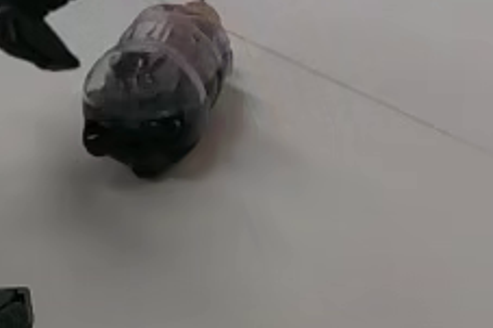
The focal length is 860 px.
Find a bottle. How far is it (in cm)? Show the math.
Position in the image: (159, 83)
Edges: (102, 57), (212, 108)
Size in pixels = sqrt((212 - 102)^2 + (108 - 57)^2) = 121 px
Real size: about 6.1 cm
Distance = focal length * real size / size in pixels = 860 * 6.1 / 121 = 43.4 cm
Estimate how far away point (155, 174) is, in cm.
42.1
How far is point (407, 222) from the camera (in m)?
0.371
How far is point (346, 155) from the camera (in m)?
0.431
